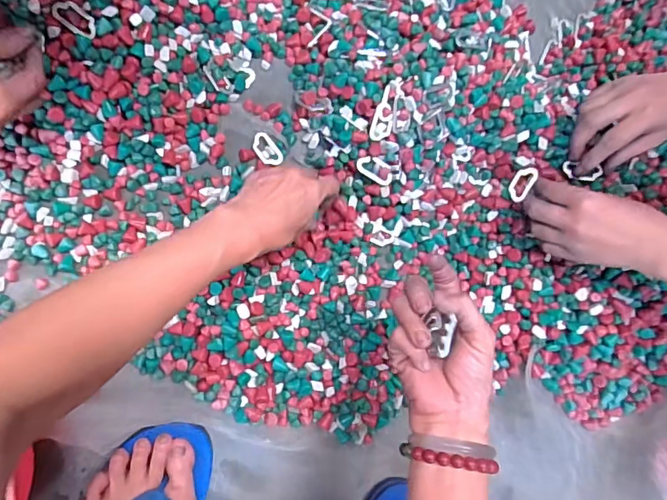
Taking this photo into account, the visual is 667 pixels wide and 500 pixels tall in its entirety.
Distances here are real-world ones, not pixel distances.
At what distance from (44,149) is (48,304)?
255mm

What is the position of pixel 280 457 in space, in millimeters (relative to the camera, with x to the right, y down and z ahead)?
(-56, 215, 503)

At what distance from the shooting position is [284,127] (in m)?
0.51

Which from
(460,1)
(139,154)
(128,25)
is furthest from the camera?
(460,1)

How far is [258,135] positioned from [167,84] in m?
0.10

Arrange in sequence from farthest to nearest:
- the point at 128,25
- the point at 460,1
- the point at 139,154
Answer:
the point at 460,1 > the point at 139,154 > the point at 128,25

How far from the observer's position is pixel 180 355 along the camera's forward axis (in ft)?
1.56

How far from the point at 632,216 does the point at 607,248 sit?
1.41 inches

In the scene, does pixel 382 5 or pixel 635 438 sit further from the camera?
pixel 635 438

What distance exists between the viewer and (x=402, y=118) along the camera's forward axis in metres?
0.50

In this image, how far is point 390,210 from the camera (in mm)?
529

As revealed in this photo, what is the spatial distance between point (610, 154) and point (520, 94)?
0.365 ft

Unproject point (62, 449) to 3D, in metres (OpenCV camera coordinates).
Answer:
(-0.261, 0.192, 0.451)

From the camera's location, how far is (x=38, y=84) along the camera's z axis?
37.8 centimetres

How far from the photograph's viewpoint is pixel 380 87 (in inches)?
19.71

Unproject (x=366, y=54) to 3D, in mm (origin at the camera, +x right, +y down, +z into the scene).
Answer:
(34, -206, 513)

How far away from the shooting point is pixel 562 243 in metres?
0.49

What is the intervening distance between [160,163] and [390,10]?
0.963ft

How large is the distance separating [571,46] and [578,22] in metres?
0.03

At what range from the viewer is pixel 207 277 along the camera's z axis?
0.35 m

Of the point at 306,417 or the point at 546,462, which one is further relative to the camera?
the point at 546,462

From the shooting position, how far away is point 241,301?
48.5 centimetres
